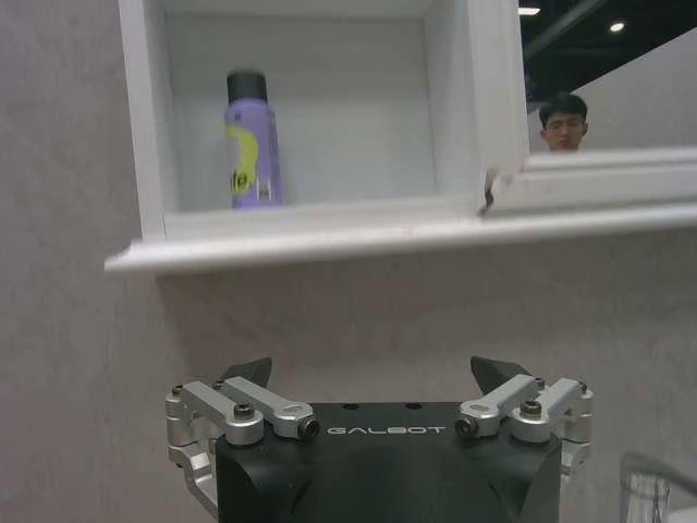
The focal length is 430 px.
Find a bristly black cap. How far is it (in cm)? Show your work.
Position in the image: (245, 82)
Edge pixels: (227, 86), (266, 85)
Apparent size = √((266 - 227)² + (86 - 85)²) = 39 px
Real size ≈ 3.2 cm
Depth = focal length · real size / apparent size = 430 · 3.2 / 39 = 35.3 cm
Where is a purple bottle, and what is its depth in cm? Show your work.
Position in the image: (251, 120)
Edge pixels: (245, 69), (257, 206)
Apparent size = √((257 - 245)² + (206 - 69)²) = 138 px
Real size ≈ 11.9 cm
Depth = focal length · real size / apparent size = 430 · 11.9 / 138 = 37.1 cm
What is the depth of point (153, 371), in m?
0.42
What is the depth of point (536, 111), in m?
0.42
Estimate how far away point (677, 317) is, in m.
0.54
